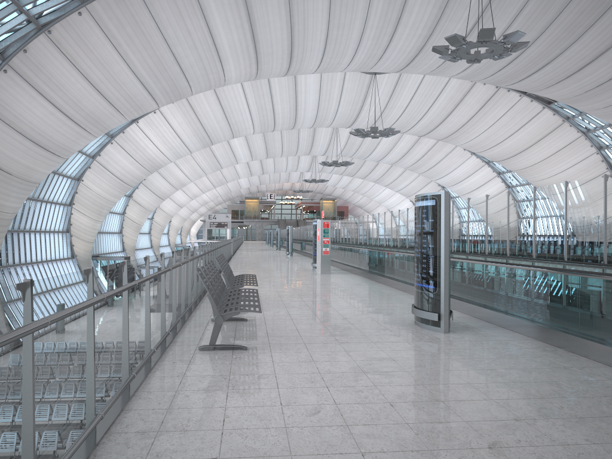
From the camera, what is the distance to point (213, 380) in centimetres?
467

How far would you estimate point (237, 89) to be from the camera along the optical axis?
42210mm

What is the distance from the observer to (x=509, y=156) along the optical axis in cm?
5096

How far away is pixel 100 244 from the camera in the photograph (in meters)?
54.4

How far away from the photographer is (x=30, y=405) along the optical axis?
7.93ft

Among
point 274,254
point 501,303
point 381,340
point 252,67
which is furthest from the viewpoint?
point 274,254

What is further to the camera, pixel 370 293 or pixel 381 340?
pixel 370 293

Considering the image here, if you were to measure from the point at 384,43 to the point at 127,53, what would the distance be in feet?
45.3

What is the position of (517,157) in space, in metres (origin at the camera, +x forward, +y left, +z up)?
(50.49, -20.12, 6.86)

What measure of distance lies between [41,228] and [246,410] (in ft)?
133

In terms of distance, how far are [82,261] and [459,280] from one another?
43636 mm

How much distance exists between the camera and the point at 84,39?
79.5 ft

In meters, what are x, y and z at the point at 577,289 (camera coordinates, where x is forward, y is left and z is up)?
(5.97, -3.06, -0.68)

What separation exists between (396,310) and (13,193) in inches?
1045

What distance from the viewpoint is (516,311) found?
7.32 meters

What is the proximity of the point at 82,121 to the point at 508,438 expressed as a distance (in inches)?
1144

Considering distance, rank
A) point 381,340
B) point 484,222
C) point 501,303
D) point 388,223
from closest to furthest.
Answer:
point 381,340
point 501,303
point 484,222
point 388,223

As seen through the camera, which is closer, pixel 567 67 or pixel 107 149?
pixel 567 67

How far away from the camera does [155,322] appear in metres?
5.91

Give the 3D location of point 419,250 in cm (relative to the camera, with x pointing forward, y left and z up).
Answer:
(748, -161, -29)

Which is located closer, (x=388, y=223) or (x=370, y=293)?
(x=370, y=293)

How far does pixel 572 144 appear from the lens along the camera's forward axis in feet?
154

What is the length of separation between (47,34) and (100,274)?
23840 millimetres
